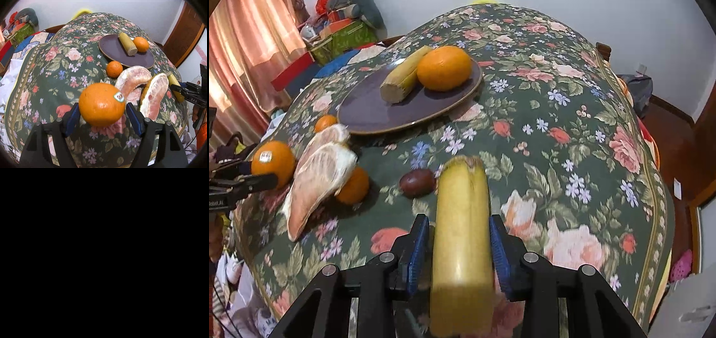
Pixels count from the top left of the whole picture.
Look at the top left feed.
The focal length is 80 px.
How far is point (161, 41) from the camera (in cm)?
160.9
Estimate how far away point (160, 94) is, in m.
0.133
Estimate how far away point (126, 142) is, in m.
0.101
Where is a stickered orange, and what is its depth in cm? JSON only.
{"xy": [102, 104], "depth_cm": 8.4}
